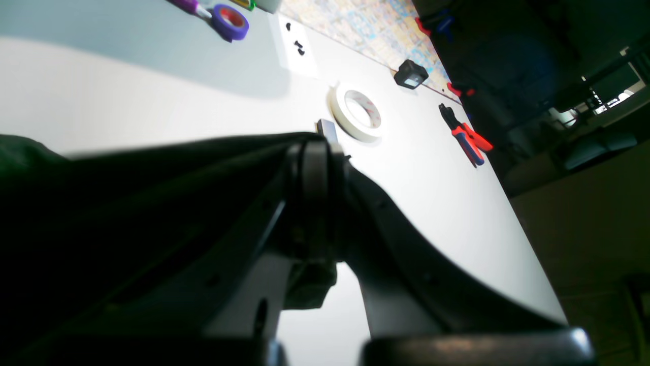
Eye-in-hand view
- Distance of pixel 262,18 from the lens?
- 46.1 centimetres
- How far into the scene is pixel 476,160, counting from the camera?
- 68.5 centimetres
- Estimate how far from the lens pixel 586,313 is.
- 138.7 centimetres
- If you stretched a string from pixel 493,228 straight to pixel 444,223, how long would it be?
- 18.0 centimetres
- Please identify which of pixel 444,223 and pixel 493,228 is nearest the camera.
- Pixel 444,223
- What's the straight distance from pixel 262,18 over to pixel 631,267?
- 196.0 centimetres
